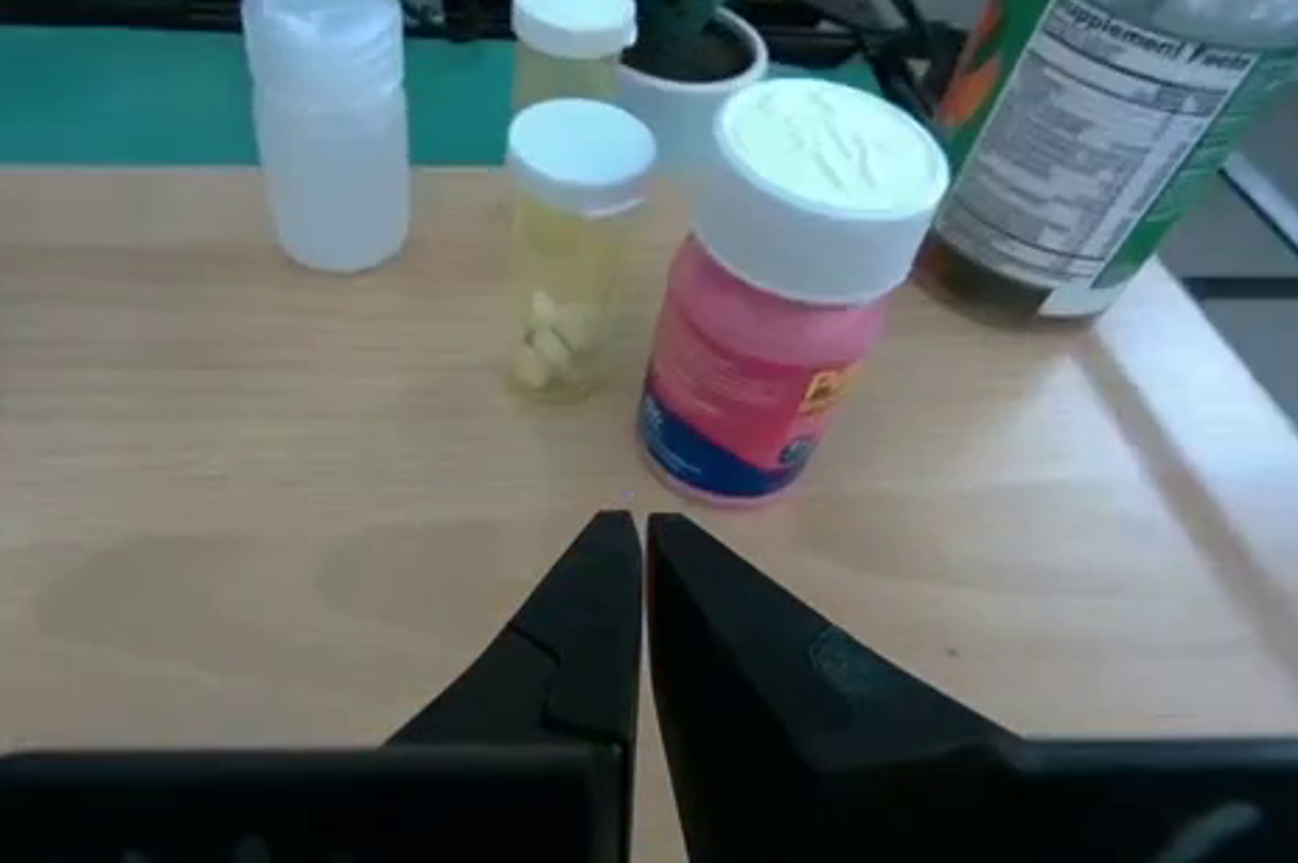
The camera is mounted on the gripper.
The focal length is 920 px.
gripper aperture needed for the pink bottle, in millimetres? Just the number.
36
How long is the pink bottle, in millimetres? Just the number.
82
